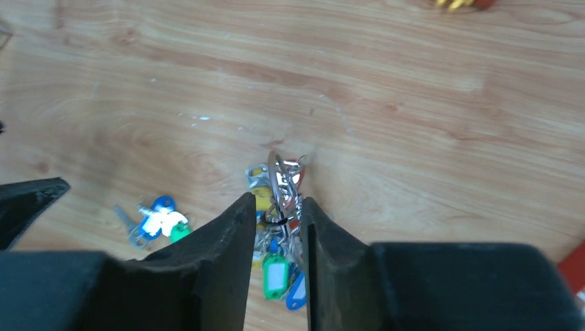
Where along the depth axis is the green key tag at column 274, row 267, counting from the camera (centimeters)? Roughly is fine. 26 cm
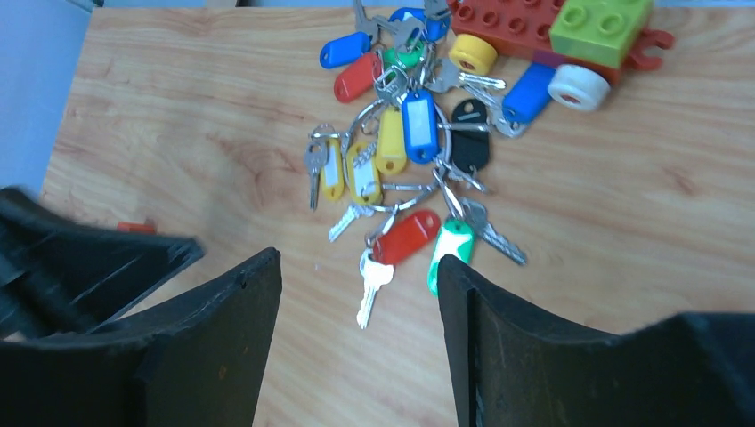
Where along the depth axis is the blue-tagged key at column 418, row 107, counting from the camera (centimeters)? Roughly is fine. 25 cm
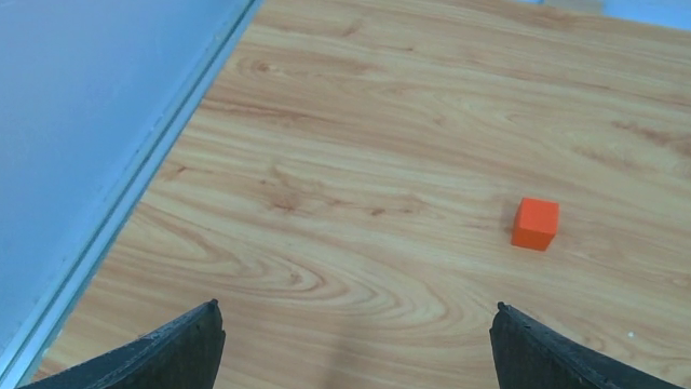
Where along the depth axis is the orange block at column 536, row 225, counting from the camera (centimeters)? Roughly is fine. 31 cm
